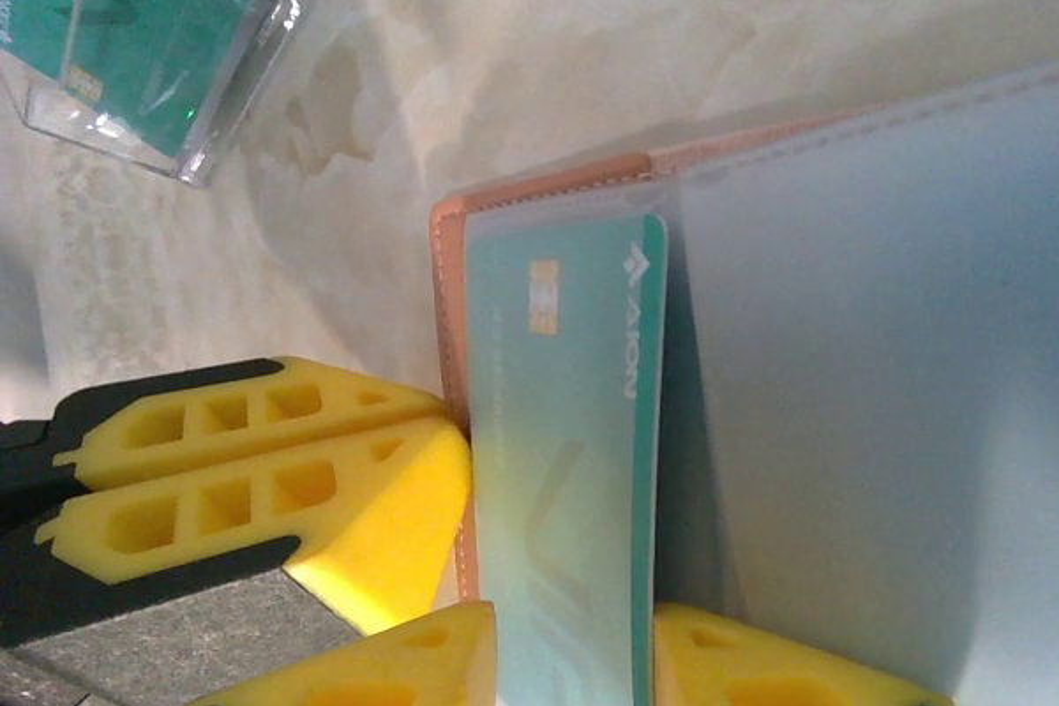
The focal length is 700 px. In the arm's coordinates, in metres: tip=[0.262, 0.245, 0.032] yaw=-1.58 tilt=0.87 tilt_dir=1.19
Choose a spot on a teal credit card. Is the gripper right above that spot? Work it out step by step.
Teal credit card: pixel (567, 300)
Going straight down, the gripper lands at: (585, 628)
Error right in the picture ~ -0.007 m
Error up in the picture ~ 0.044 m
Picture right, in the arm's axes = (cos(yaw), sin(yaw)) = (cos(-1.58), sin(-1.58)) = (-0.009, -1.000)
Picture up, in the arm's axes = (-sin(yaw), cos(yaw)) = (1.000, -0.009)
Move = error right * picture right + error up * picture up = -0.007 * (-0.009, -1.000) + 0.044 * (1.000, -0.009) = (0.044, 0.007) m
Goal = tip + move = (0.262, 0.245) + (0.044, 0.007) = (0.306, 0.252) m
Distance to move = sqrt(0.044**2 + 0.007**2) = 0.045 m
Lined up (within 0.02 m)? 0.045 >= 0.02, so no
